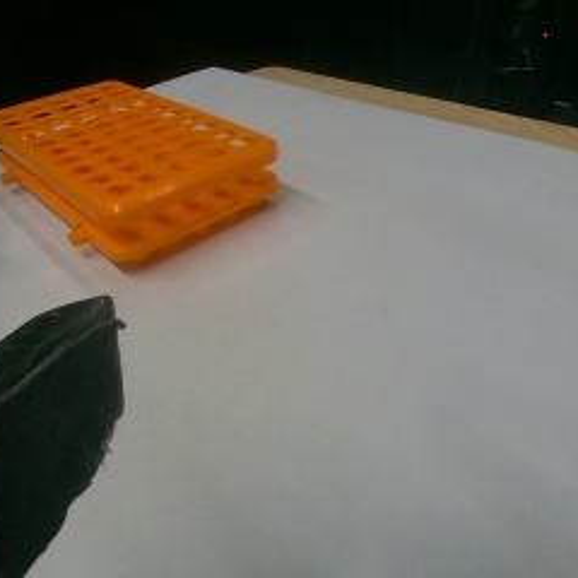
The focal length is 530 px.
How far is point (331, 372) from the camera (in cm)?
24.0
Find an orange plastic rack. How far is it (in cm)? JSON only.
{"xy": [145, 169], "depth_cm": 31.7}
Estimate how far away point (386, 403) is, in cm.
22.3
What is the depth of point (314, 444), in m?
0.209
